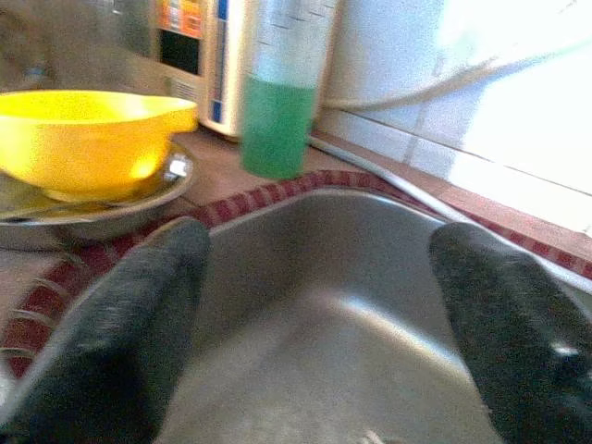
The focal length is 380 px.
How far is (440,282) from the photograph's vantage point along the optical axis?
3.82 inches

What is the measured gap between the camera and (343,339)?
0.393 m

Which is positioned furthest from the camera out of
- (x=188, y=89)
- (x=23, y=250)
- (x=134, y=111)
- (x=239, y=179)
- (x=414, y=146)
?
(x=414, y=146)

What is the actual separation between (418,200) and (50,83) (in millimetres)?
388

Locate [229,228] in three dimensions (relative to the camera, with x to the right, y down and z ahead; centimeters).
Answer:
(-5.0, 1.2, 28.9)

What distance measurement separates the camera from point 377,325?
0.403m

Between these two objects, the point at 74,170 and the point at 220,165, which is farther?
the point at 220,165

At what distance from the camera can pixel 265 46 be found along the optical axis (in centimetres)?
29.7

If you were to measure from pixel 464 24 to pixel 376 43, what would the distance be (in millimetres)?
97

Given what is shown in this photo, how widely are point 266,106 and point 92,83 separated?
0.212 m

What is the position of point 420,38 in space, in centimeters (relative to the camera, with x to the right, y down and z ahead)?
(13.5, -18.9, 40.1)

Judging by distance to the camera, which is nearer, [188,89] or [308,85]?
[308,85]

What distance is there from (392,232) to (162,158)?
233 mm

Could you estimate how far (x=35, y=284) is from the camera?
0.594 feet

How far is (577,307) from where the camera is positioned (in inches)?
2.42

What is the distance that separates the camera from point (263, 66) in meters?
0.304

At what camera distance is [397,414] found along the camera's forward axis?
1.081 ft

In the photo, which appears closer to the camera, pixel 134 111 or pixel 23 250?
pixel 23 250

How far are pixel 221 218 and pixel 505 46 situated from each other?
31.4cm

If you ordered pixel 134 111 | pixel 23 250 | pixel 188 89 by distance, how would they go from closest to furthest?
pixel 23 250 → pixel 134 111 → pixel 188 89

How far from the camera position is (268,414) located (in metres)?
0.313

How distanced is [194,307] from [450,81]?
390 mm

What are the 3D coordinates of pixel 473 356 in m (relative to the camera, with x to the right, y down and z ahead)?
(0.038, 0.031, 0.079)
